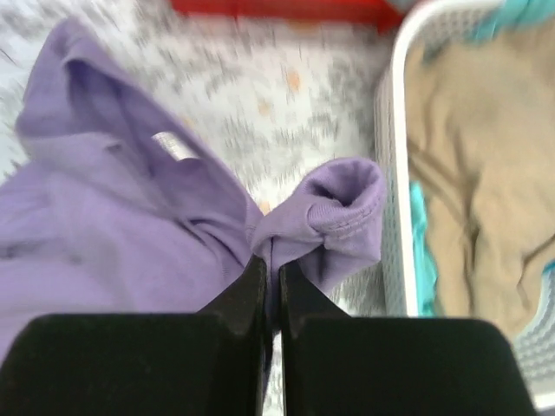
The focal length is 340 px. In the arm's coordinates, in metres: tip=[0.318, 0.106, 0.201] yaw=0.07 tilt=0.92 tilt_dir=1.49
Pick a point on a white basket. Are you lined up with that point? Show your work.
White basket: pixel (438, 22)
Spot straight below the gripper: (241, 238)
Offset right in the image ≈ 0.159 m
Offset up in the image ≈ 0.183 m
Image right, in the arm's axes = (cos(yaw), sin(yaw)) = (cos(0.07), sin(0.07)) = (0.998, 0.070)
Image up, in the arm's axes = (-sin(yaw), cos(yaw)) = (-0.070, 0.998)
Move = offset right · image right + offset up · image up = 0.159 · (0.998, 0.070) + 0.183 · (-0.070, 0.998) = (0.146, 0.194) m
Target = tip + move = (0.318, 0.106) + (0.146, 0.194) = (0.464, 0.300) m
Length of the move = √(0.146² + 0.194²) = 0.243 m
Lined up (within 0.02 m)? 0.243 ≥ 0.02, so no
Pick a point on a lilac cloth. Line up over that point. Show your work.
Lilac cloth: pixel (114, 225)
Spot straight below the gripper: (241, 238)
Offset right in the image ≈ -0.098 m
Offset up in the image ≈ 0.012 m
Image right, in the arm's axes = (cos(yaw), sin(yaw)) = (cos(0.07), sin(0.07)) = (0.998, 0.070)
Image up, in the arm's axes = (-sin(yaw), cos(yaw)) = (-0.070, 0.998)
Move = offset right · image right + offset up · image up = -0.098 · (0.998, 0.070) + 0.012 · (-0.070, 0.998) = (-0.099, 0.005) m
Target = tip + move = (0.318, 0.106) + (-0.099, 0.005) = (0.219, 0.111) m
Length of the move = √((-0.099)² + 0.005²) = 0.099 m
Already lined up (within 0.02 m)? 0.099 ≥ 0.02, so no
